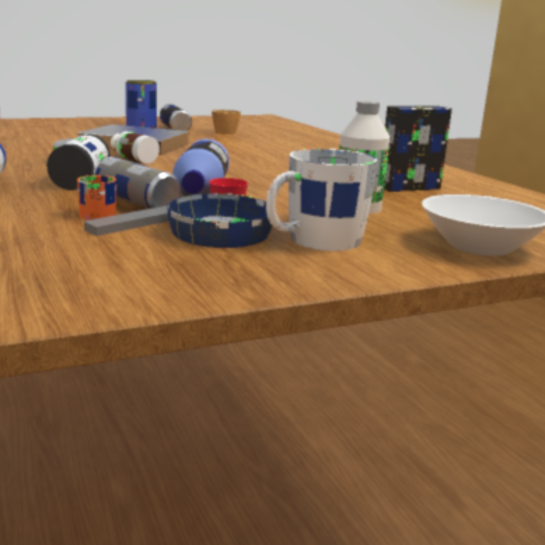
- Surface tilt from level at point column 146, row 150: 90°
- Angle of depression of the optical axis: 21°
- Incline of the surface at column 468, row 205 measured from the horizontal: 55°
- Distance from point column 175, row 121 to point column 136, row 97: 5 in
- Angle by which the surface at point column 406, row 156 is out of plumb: 0°
